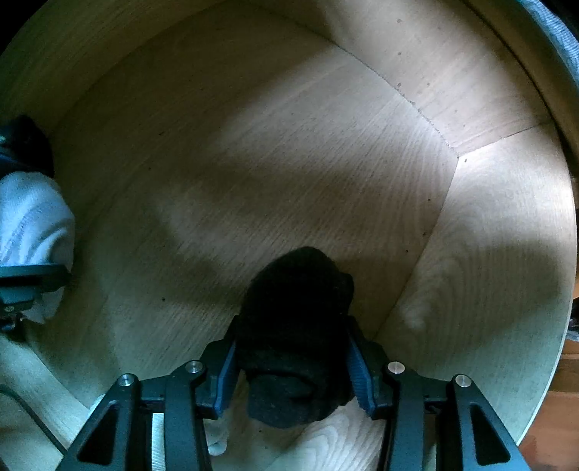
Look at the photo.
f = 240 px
Input: Distance, the surface at <265, 227> to the surface at <280, 198>? Round it.
Output: 2 cm
Input: Depth check: which is nearer the camera, the surface at <446, 396> or the surface at <206, 168>?
Output: the surface at <446, 396>
Input: Find the depth of the surface at <265, 227>. Round it.
Output: 15 cm
Input: Tell me the distance from the viewpoint to the surface at <280, 198>. Round it.
Output: 15 cm
